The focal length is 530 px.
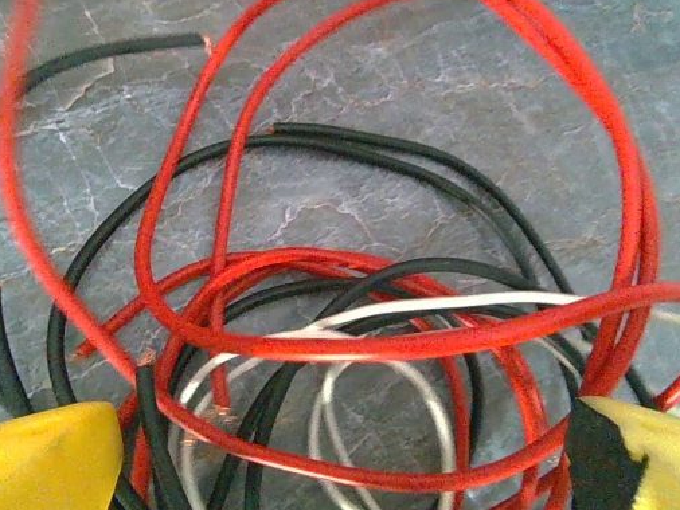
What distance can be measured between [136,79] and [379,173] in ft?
0.223

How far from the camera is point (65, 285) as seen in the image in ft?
0.377

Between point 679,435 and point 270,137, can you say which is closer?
point 679,435

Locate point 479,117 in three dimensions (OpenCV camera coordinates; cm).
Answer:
(4.3, -4.3, 16.2)

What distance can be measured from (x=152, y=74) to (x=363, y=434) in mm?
104

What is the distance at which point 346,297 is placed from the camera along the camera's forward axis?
0.395 feet

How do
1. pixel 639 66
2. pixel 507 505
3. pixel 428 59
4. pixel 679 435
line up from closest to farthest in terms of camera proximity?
1. pixel 679 435
2. pixel 507 505
3. pixel 428 59
4. pixel 639 66

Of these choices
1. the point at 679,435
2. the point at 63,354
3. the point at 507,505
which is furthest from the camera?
the point at 507,505

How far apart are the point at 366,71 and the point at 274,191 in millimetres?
47

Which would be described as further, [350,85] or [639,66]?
[639,66]

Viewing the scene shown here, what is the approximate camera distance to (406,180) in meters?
0.149

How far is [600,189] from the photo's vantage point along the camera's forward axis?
17.3 cm

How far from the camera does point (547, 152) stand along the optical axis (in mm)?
168

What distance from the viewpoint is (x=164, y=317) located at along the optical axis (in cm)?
10.6

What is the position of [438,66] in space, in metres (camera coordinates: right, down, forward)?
(0.030, -0.058, 0.161)

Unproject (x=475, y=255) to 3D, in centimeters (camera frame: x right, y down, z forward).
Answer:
(3.9, 0.0, 15.2)

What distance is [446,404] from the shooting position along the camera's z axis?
0.140 metres

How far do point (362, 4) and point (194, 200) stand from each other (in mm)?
79

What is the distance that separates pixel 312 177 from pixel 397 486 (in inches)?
3.03

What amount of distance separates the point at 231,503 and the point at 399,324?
0.057 m

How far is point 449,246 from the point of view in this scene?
150mm

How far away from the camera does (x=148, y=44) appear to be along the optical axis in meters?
0.132
